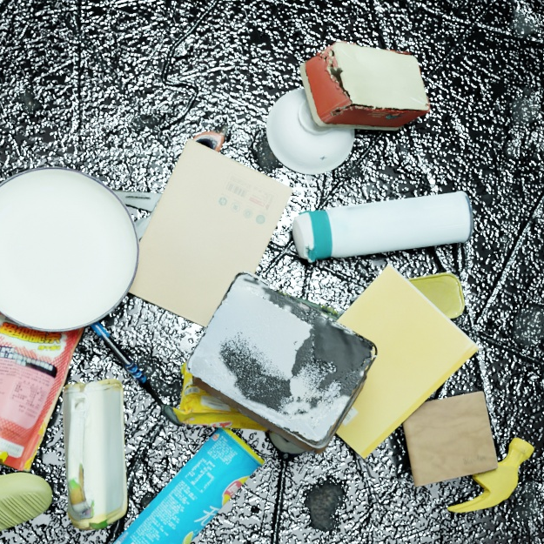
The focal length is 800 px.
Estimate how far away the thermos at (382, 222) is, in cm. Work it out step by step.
Edges: (292, 237), (472, 214)
Actual size parallel to the image plane ≈ 23.2 cm
Apparent size = √((472 − 292)² + (237 − 214)²) = 181 px
Distance = focal length × actual size ÷ apparent size = 800 × 23.2 ÷ 181 = 102.5 cm
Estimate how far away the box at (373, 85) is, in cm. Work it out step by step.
Edges: (304, 82), (425, 89)
Actual size parallel to the image plane ≈ 15.1 cm
Apparent size = √((425 − 304)² + (89 − 82)²) = 121 px
Distance = focal length × actual size ÷ apparent size = 800 × 15.1 ÷ 121 = 99.8 cm
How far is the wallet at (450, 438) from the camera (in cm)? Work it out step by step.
Edges: (407, 447), (491, 430)
Actual size parallel to the image plane ≈ 10.7 cm
Apparent size = √((491 − 407)² + (447 − 430)²) = 86 px
Distance = focal length × actual size ÷ apparent size = 800 × 10.7 ÷ 86 = 99.5 cm
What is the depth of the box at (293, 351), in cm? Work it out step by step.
Edges: (210, 318), (353, 402)
Actual size parallel to the image plane ≈ 18.9 cm
Apparent size = √((353 − 210)² + (402 − 318)²) = 166 px
Distance = focal length × actual size ÷ apparent size = 800 × 18.9 ÷ 166 = 91.1 cm
